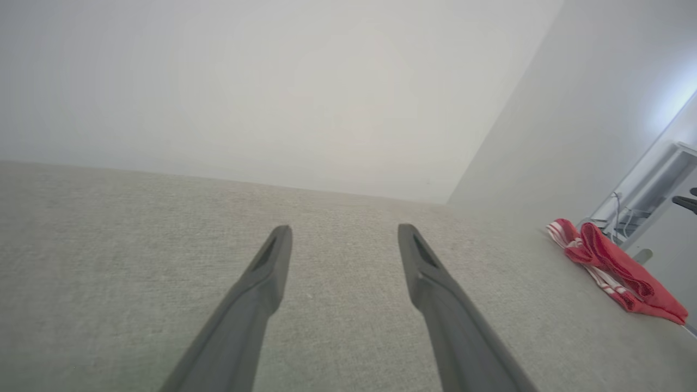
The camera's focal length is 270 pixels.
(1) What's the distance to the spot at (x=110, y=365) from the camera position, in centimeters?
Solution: Depth: 11.9 centimeters.
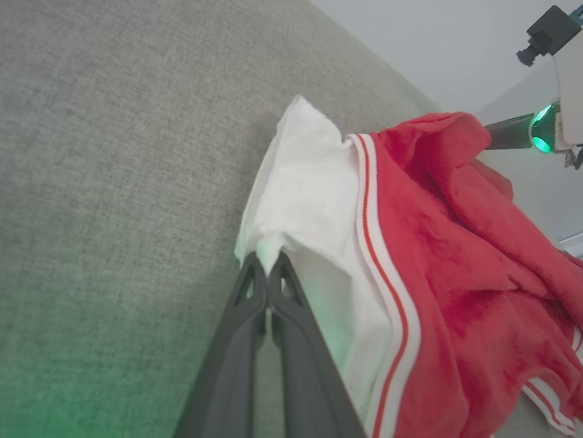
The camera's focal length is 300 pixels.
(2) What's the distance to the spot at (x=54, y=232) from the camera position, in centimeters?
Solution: Depth: 8.0 centimeters.
